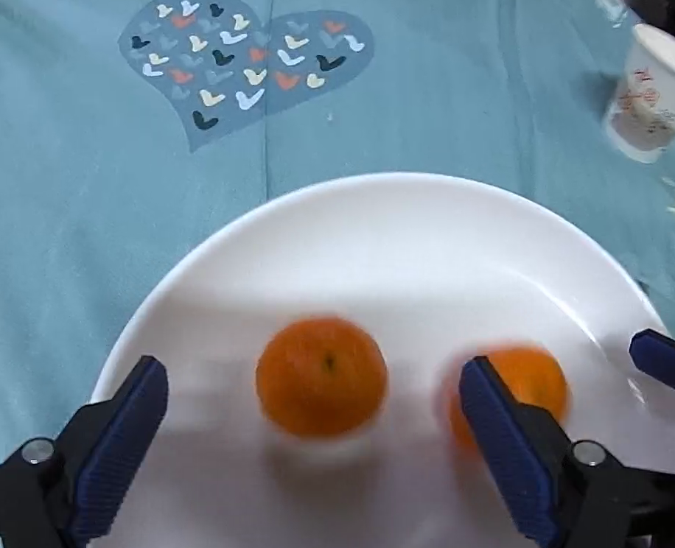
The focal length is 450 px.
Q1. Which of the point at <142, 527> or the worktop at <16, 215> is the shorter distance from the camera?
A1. The point at <142, 527>.

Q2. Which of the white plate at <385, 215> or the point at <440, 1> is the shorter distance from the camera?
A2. The white plate at <385, 215>.

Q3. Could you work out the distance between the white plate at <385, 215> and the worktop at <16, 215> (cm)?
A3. 17.9 centimetres.

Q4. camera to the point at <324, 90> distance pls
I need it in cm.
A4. 25.3 centimetres.

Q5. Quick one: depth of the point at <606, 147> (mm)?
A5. 271 millimetres.

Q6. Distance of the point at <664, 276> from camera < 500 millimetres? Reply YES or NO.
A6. YES.

